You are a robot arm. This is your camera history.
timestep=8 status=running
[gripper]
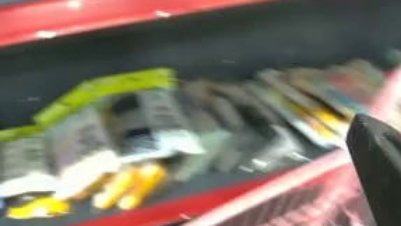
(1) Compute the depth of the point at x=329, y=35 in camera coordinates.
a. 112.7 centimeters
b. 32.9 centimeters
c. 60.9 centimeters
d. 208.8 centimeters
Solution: a
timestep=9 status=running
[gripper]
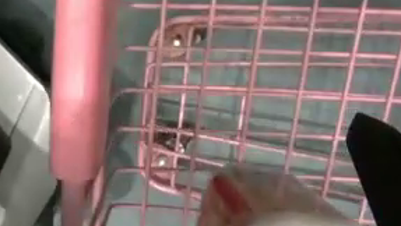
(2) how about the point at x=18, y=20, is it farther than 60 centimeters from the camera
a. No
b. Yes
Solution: b
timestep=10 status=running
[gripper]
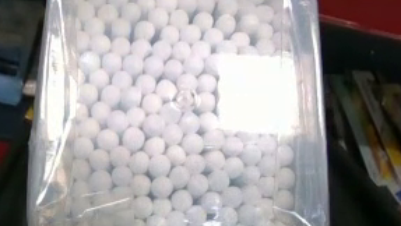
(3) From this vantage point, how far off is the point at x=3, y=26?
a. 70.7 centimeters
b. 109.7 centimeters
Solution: a
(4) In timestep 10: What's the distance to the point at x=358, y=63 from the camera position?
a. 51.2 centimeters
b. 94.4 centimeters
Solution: b
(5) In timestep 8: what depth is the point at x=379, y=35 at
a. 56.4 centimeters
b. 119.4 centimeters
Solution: b
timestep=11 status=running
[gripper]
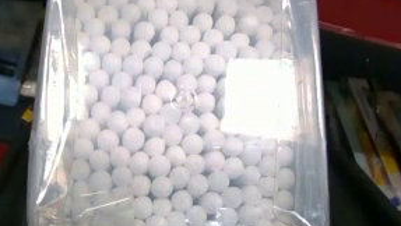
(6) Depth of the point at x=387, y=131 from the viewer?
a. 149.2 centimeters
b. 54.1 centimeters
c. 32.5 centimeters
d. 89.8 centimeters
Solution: d
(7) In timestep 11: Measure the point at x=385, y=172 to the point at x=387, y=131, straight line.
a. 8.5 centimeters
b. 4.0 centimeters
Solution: a
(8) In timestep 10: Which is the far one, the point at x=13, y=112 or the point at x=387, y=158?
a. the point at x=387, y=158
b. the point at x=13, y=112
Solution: a
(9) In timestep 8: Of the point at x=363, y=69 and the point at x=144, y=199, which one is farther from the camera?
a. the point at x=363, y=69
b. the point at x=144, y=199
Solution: a
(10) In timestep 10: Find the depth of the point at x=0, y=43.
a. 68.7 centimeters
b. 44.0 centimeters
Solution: a
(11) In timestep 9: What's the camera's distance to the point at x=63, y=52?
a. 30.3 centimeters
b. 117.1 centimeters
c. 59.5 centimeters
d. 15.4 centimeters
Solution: d
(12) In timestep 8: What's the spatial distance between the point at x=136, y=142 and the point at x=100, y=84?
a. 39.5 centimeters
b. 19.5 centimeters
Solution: b
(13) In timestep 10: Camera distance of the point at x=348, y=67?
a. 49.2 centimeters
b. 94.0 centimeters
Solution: b
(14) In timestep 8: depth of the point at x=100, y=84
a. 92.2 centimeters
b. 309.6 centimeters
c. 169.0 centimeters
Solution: a
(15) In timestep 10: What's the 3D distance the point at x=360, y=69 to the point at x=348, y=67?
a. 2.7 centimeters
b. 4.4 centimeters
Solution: a
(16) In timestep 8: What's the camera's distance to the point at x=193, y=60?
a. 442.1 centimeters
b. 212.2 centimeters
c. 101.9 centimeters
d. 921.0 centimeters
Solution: c
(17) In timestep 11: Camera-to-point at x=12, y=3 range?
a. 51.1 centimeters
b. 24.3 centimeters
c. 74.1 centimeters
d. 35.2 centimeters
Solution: c
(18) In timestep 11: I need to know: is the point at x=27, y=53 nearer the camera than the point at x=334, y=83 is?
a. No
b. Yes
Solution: b
